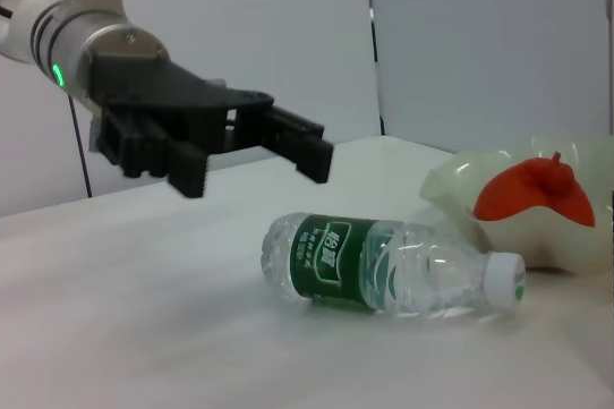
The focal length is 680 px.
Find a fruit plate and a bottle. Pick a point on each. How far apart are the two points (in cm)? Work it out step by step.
Fruit plate: pixel (607, 164), depth: about 60.0 cm
Bottle: pixel (393, 266), depth: about 43.3 cm
Offset in the image plane: about 20.7 cm
Depth offset = 60.0 - 43.3 = 16.7 cm
Total distance = sqrt(offset in the image plane^2 + depth offset^2) = sqrt(20.7^2 + 16.7^2) = 26.6 cm
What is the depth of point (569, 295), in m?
0.459
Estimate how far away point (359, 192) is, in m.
0.729
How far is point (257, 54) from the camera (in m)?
0.897
